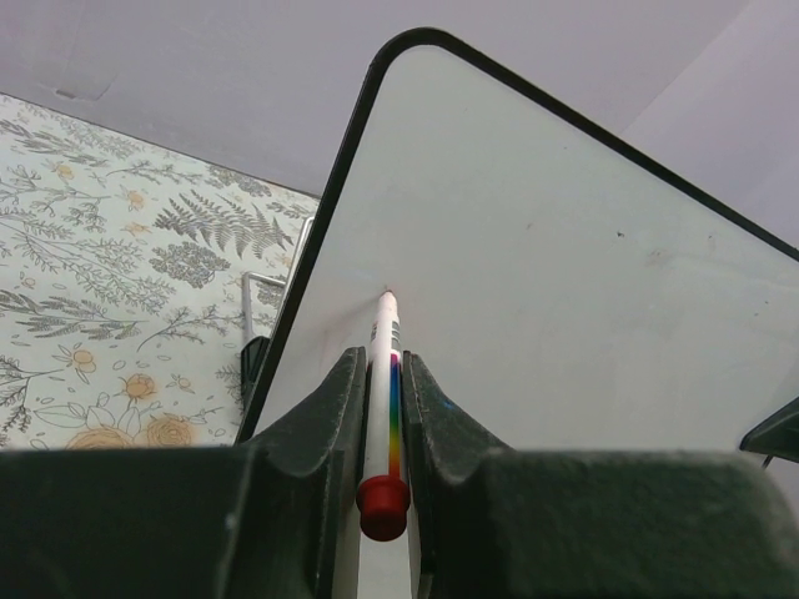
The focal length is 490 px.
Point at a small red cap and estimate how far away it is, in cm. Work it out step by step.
Pixel: (383, 496)
Opposite edges: (382, 476), (382, 540)
Size in the image = 540 - 476 = 64 px
True size ~ 1.1 cm
Distance from the camera = focal length * true size / size in the image = 490 * 1.1 / 64 = 8.4 cm
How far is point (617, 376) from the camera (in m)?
0.29
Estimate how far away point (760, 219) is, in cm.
71.1
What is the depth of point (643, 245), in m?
0.26
